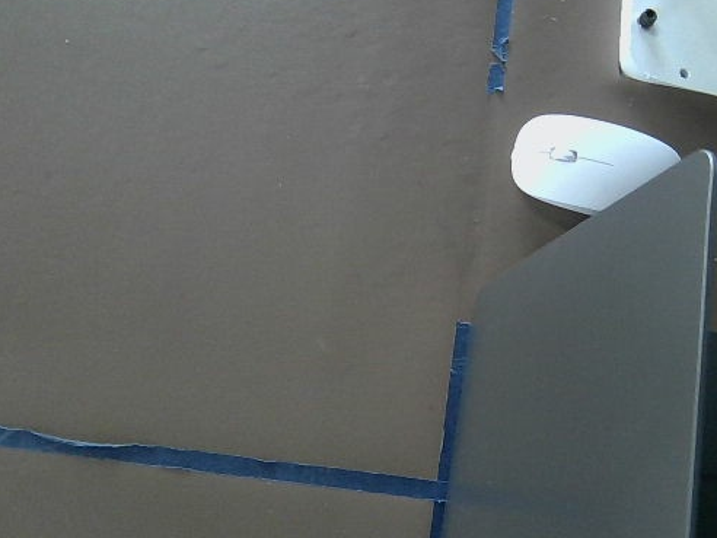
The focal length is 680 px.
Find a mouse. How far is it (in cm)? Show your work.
Position in the image: (576, 164)
Edge pixels: (579, 212), (605, 121)
Size in pixels = √((605 - 579)² + (212 - 121)²) = 95 px
Real size ≈ 5.8 cm
Distance = focal length · real size / size in pixels = 680 · 5.8 / 95 = 41.5 cm
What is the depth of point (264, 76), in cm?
38.6
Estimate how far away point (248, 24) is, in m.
0.390
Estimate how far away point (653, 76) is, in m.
0.433
